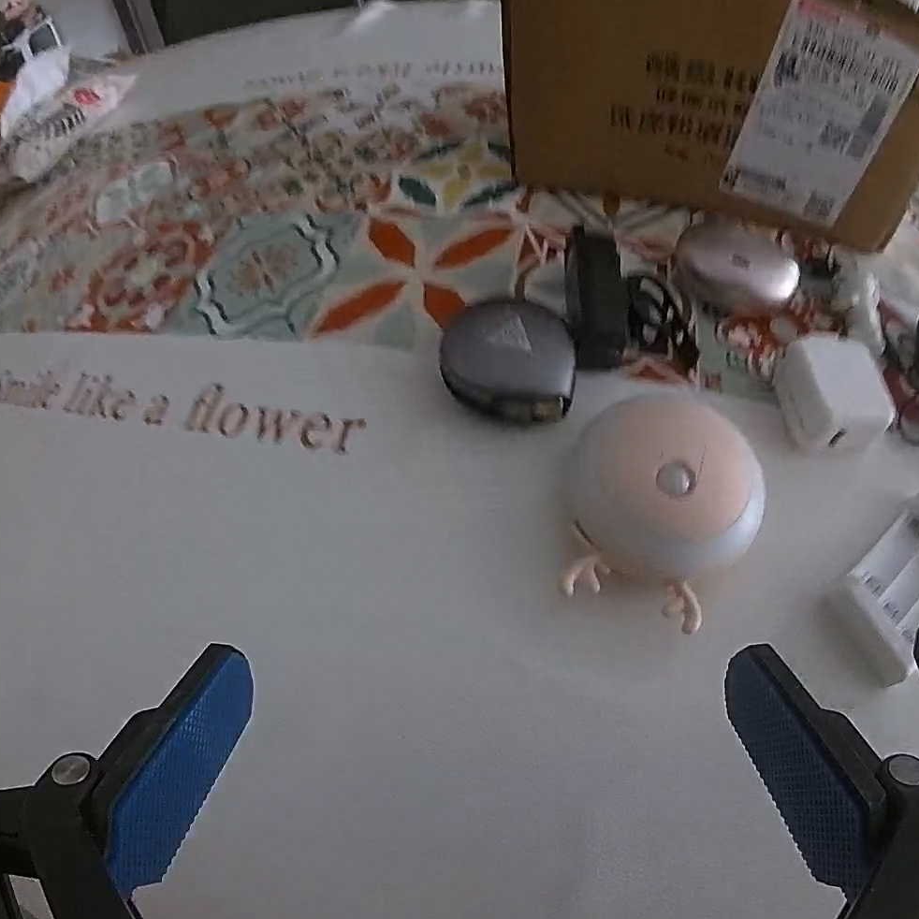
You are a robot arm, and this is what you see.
**For the round pink night light and the cardboard box, which is farther from the camera?**
It would be the cardboard box.

**For the patterned runner and the grey round case, which is farther from the camera?**
It would be the patterned runner.

**Quick check: the grey round case wider than 3cm?**
yes

**Next, the distance between the grey round case seen at (507, 359) and the cardboard box seen at (710, 106). Roughly is fine.**
Just about 17cm.

